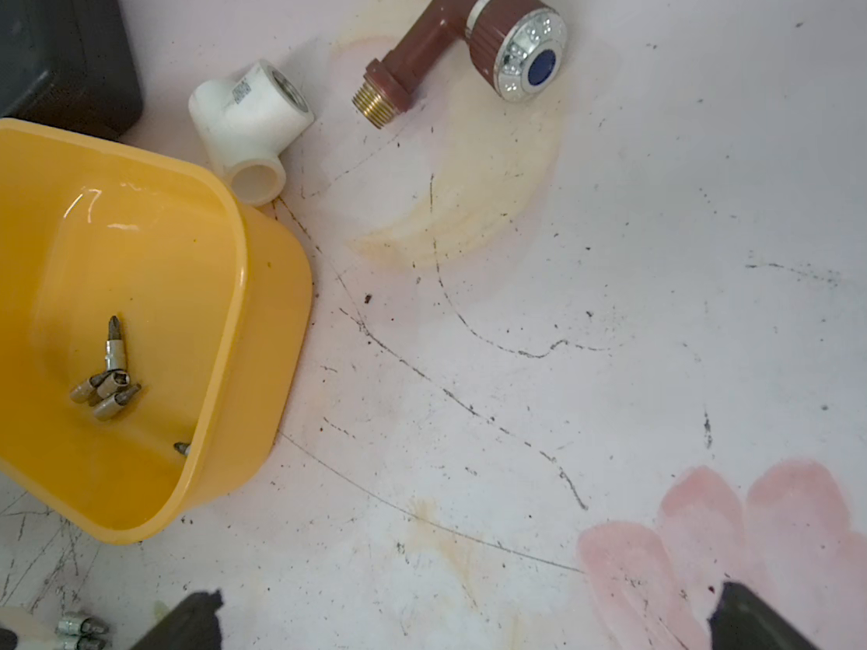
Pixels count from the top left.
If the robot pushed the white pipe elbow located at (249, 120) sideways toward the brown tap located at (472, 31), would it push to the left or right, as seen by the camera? right
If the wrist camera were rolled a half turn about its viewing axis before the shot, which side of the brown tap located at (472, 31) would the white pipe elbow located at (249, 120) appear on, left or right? right
